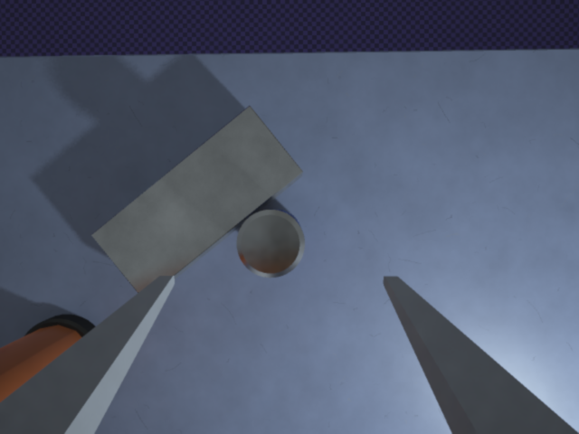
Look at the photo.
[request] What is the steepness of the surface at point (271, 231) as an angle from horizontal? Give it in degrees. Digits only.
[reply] 0
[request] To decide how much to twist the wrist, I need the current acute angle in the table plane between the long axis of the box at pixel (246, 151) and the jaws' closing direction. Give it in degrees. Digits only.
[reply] 39
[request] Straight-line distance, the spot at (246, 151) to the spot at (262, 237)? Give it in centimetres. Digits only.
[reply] 11.3
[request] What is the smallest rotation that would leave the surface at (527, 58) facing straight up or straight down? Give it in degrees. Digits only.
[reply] 0
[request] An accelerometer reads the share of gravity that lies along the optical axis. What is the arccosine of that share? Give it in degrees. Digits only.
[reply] 1
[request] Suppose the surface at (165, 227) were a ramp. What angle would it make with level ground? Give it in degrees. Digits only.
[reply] 0
